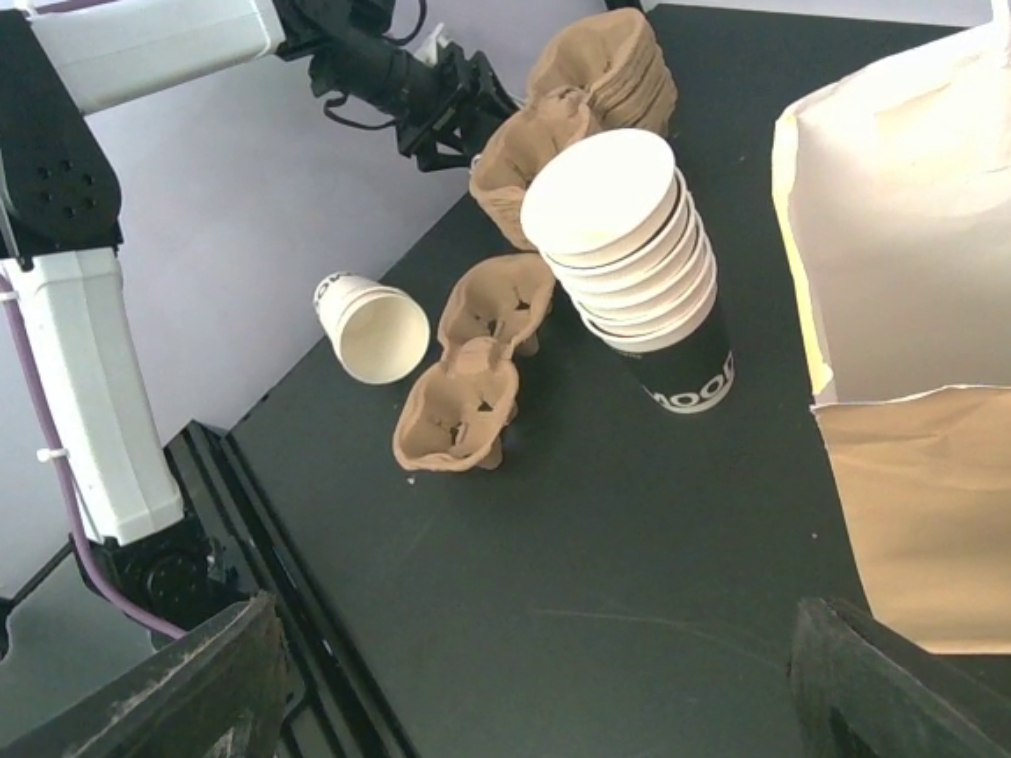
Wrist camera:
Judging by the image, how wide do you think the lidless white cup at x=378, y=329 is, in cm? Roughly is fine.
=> 8 centimeters
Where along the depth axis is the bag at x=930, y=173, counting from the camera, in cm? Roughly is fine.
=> 24 centimeters
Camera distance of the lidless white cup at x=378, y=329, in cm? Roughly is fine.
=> 64 centimeters
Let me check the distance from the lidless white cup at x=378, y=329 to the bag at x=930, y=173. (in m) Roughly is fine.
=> 0.48 meters
